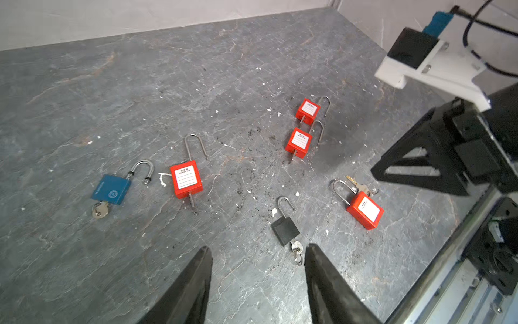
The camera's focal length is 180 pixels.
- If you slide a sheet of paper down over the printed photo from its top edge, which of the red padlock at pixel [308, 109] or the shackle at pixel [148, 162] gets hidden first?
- the red padlock
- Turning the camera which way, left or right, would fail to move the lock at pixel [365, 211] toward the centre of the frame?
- left
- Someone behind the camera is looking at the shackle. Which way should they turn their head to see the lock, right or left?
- right
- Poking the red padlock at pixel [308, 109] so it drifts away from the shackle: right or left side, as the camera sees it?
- left
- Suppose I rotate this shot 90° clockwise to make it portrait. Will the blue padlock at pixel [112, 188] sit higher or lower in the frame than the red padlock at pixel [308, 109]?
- higher
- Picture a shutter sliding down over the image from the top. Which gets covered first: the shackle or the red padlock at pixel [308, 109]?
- the red padlock
